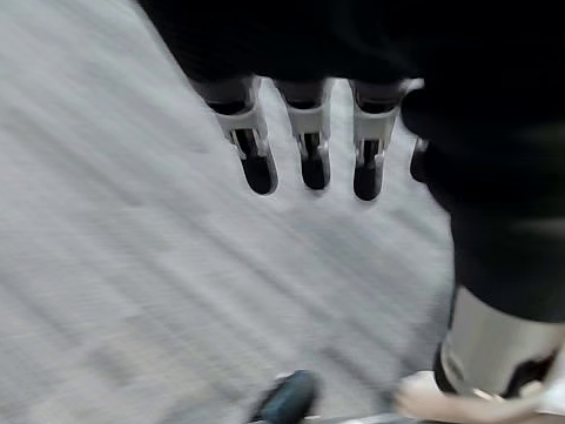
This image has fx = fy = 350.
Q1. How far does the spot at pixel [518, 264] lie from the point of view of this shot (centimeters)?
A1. 6.4 cm.

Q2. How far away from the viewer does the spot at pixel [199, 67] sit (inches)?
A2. 3.7 in.

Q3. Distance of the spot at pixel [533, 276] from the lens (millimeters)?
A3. 64 mm.

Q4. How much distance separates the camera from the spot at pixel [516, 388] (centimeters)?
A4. 9.0 cm.

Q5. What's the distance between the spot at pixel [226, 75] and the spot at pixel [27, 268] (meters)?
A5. 0.704 m.

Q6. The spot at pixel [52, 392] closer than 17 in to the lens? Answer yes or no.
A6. No.

